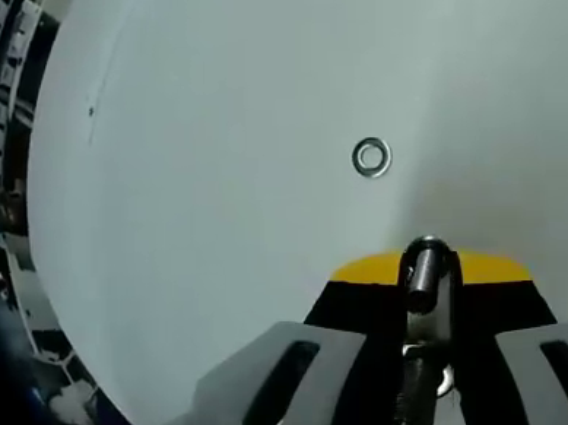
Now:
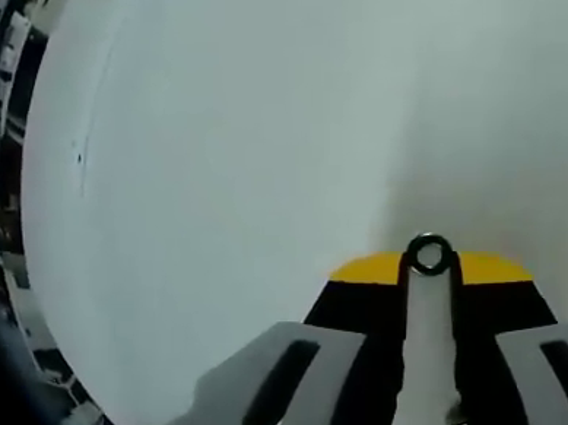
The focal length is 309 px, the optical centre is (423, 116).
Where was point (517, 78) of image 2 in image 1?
[478, 24]
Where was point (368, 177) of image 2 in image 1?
[345, 104]
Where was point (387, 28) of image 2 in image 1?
out of view
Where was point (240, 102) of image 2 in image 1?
[245, 49]
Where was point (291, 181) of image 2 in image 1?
[281, 110]
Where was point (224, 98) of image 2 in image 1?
[232, 47]
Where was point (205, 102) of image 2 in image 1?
[215, 52]
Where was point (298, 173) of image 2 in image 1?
[288, 102]
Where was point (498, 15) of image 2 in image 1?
out of view
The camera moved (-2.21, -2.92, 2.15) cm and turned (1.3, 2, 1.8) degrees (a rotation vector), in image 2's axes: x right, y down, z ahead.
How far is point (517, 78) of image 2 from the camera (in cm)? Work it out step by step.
Same point in image 1: (478, 24)
Lens distortion: small
With the camera's turn undone = (478, 24) rotated by (-1.3, -2, -1.8) degrees = (464, 31)
Parallax in x = 464 − 517 = -53 px
Pixels from centre = 464 − 423 = 41 px
Depth = (focal length × move right − pixels from centre × move ahead) ÷ parallax = (309 × (-2.21) − 41 × 2.15) ÷ (-53) = (-682.89 − 88.15) ÷ (-53) = -771.04 ÷ (-53) = 14.5 cm
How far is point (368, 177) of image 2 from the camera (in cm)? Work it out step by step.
Same point in image 1: (345, 104)
Lens distortion: small
With the camera's turn undone = (345, 104) rotated by (-1.3, -2, -1.8) degrees = (333, 114)
Parallax in y = 114 − 177 = -63 px
Pixels from centre = 114 − 116 = -2 px
Depth = (focal length × move down − pixels from centre × move ahead) ÷ parallax = (309 × (-2.92) − (-2) × 2.15) ÷ (-63) = (-902.28 − (-4.3)) ÷ (-63) = -897.98 ÷ (-63) = 14.3 cm
